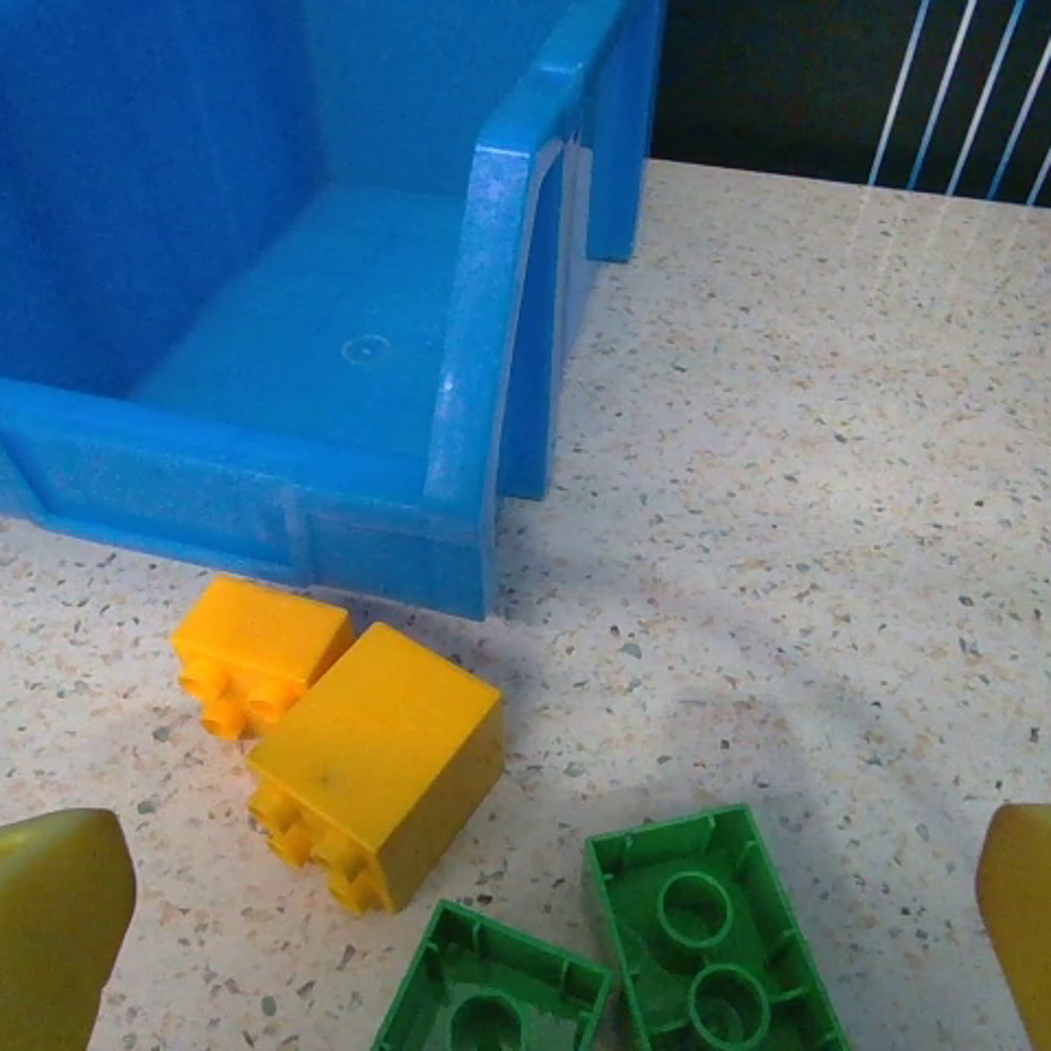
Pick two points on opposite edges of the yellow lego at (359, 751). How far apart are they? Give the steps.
Actual size ~ 4.1 cm
Edge pixels: (299, 707), (461, 827)
Apparent size = sqrt((461 - 299)**2 + (827 - 707)**2) = 202 px
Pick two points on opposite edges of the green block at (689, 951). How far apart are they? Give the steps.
Actual size ~ 3.1 cm
Edge pixels: (619, 972), (794, 922)
Apparent size = sqrt((794 - 619)**2 + (972 - 922)**2) = 182 px
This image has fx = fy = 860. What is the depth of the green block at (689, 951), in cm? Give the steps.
Distance = focal length * actual size / apparent size = 860 * 3.1 / 182 = 14.6 cm
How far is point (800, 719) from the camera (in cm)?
19.9
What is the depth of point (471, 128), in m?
0.340
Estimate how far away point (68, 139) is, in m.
0.218
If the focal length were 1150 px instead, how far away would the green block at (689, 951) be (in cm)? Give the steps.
Distance = focal length * actual size / apparent size = 1150 * 3.1 / 182 = 19.6 cm
